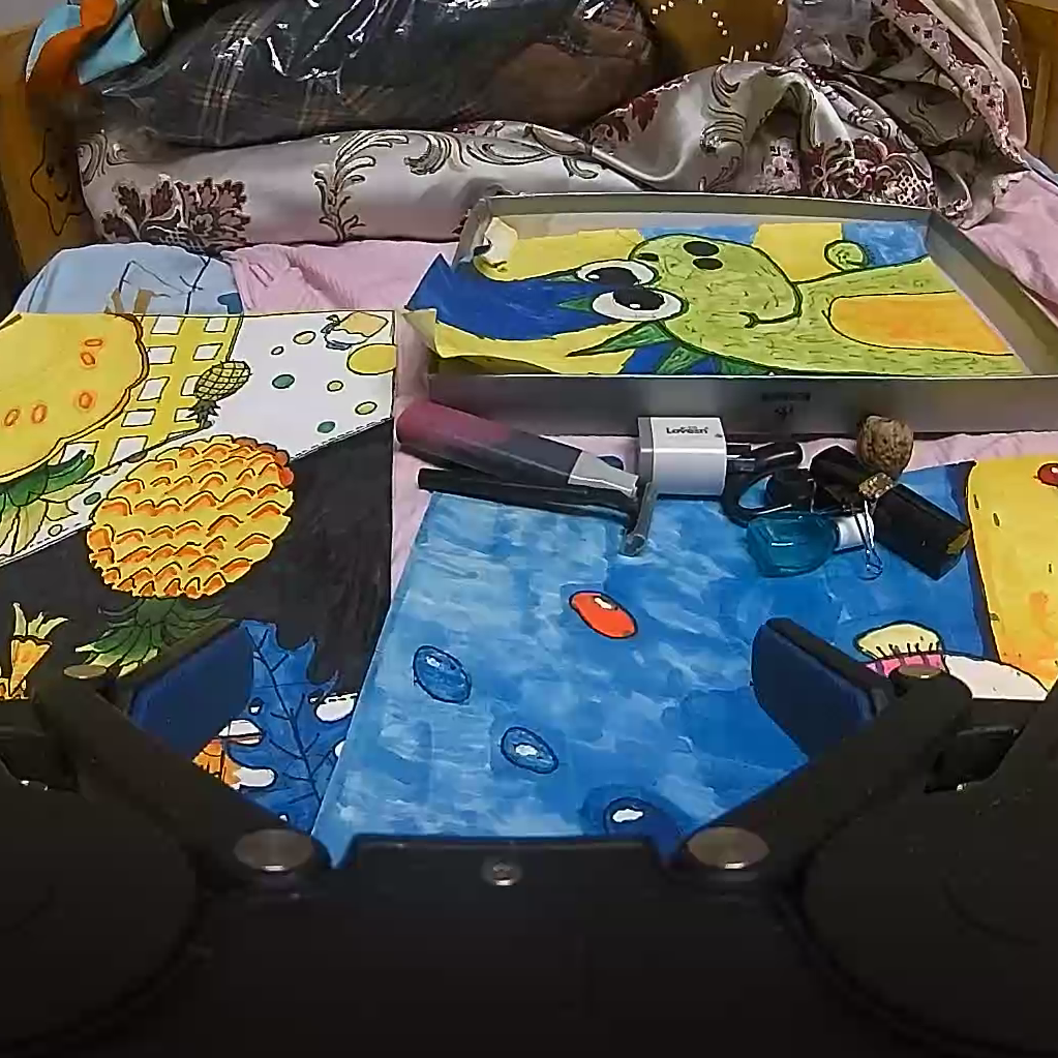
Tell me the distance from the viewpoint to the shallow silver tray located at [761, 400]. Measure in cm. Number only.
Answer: 35.4
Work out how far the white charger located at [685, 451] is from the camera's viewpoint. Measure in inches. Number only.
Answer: 13.1
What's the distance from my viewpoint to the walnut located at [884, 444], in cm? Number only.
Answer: 32.8
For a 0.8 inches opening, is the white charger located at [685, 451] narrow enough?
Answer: No
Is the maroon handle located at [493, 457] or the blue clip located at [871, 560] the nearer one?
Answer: blue clip
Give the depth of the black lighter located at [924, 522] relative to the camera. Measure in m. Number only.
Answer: 0.288
